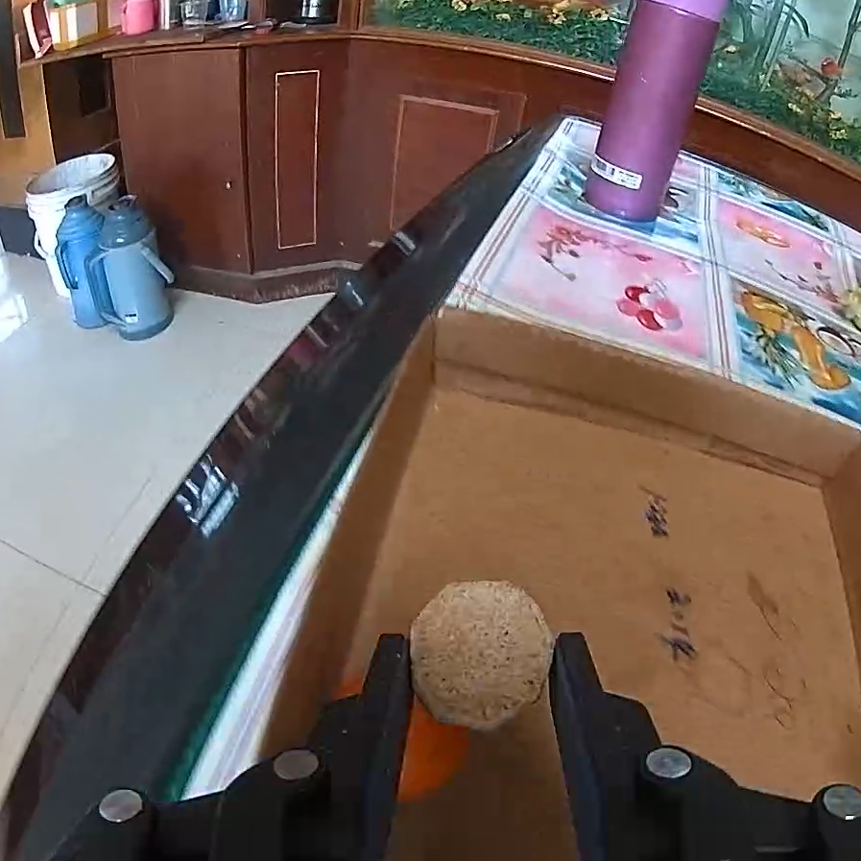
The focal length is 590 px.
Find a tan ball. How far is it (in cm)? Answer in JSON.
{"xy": [482, 644], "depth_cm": 11.1}
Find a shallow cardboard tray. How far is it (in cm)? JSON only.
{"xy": [663, 505], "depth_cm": 23.0}
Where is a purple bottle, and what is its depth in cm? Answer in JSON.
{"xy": [636, 167], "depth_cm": 38.1}
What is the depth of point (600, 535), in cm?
21.5
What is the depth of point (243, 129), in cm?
108.2
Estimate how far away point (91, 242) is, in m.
1.120
